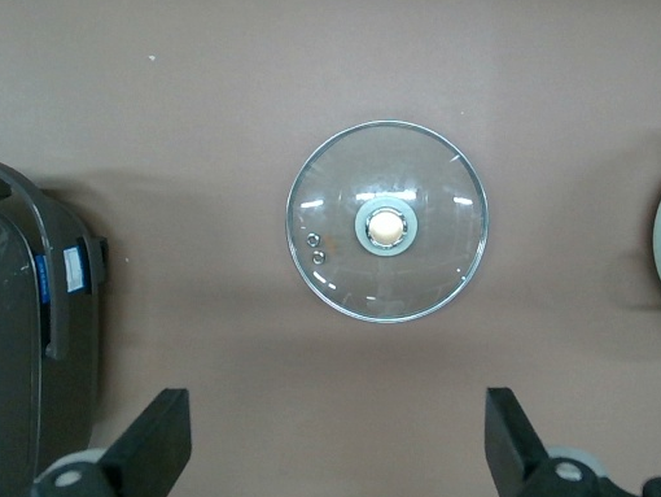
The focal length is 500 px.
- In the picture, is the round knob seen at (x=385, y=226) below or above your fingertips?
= above
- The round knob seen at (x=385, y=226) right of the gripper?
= yes
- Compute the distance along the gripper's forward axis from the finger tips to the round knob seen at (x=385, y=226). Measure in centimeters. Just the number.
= 42
